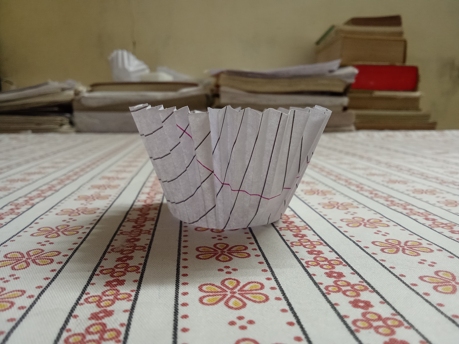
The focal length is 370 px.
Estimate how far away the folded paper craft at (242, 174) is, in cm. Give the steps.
Endpoints: (129, 109), (331, 113)
True size: about 7.3 cm
Size in the image = sqrt((331 - 129)^2 + (113 - 109)^2) = 202 px
Distance from the camera = focal length * true size / size in the image = 370 * 7.3 / 202 = 13.4 cm
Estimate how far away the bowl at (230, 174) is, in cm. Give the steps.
Endpoints: (129, 109), (331, 112)
True size: about 7.3 cm
Size in the image = sqrt((331 - 129)^2 + (112 - 109)^2) = 202 px
Distance from the camera = focal length * true size / size in the image = 370 * 7.3 / 202 = 13.4 cm
